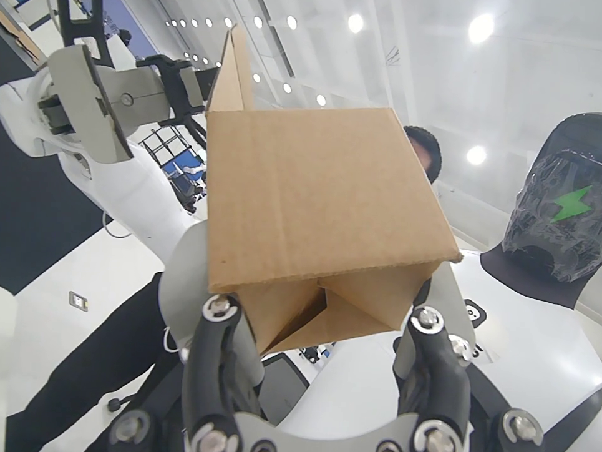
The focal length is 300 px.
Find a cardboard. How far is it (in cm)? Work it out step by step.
Location: (328, 229)
Endpoints: (207, 190), (431, 188)
Apparent span = √((431 − 207)² + (190 − 188)²) = 224 px
True span ≈ 8.2 cm
Distance from the camera = focal length × true span ÷ apparent span = 300 × 8.2 ÷ 224 = 11.0 cm
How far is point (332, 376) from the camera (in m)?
0.380
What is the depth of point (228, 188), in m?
0.106
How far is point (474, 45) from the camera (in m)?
3.191
